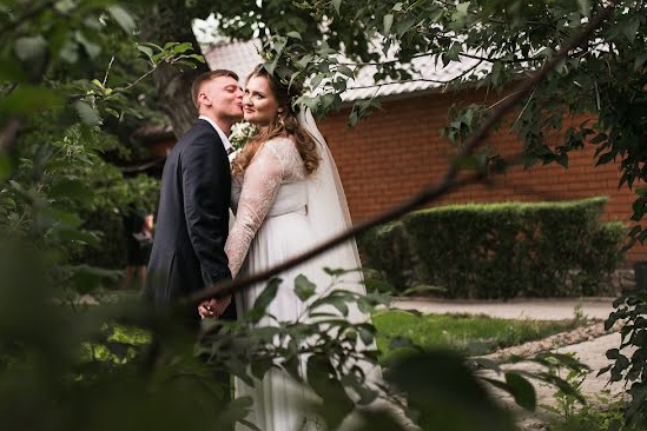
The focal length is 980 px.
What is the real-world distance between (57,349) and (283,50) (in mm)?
3851

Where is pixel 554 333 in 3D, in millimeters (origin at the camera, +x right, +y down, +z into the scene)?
(2336, 1200, 10196)

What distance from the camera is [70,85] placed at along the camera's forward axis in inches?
62.7

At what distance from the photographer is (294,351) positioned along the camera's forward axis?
3.83ft

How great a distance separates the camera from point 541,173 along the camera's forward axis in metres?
15.5

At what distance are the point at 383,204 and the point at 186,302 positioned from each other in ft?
52.7

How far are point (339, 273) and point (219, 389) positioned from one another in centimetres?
21

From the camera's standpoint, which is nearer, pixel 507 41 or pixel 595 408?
pixel 507 41

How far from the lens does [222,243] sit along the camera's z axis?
4.72 m

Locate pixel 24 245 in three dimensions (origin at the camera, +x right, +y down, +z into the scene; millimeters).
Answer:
(-201, 20, 645)

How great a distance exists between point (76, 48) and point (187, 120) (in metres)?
9.36

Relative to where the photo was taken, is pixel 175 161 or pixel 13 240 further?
pixel 175 161

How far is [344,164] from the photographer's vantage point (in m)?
17.9

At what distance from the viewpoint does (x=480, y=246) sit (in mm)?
14299

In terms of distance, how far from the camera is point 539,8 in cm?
367

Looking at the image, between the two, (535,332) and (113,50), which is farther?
(535,332)

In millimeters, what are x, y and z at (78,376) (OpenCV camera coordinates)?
(-218, 144, 860)

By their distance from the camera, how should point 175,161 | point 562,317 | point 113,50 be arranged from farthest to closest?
point 562,317
point 175,161
point 113,50

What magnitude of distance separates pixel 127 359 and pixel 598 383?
672 centimetres

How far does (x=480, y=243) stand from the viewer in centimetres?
1417

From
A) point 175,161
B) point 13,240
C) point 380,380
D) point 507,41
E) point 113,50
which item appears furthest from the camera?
point 175,161

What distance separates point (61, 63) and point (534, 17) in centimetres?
286

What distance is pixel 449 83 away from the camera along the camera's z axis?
4.41 meters
